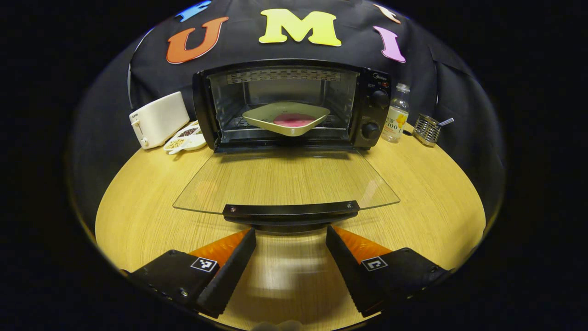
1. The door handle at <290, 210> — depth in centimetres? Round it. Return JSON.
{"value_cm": 13}
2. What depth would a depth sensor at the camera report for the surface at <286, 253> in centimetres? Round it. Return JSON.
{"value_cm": 13}
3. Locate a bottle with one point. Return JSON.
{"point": [395, 120]}
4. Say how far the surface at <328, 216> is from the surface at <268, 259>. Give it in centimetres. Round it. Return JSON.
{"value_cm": 8}
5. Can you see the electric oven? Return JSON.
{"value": true}
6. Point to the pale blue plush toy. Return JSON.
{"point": null}
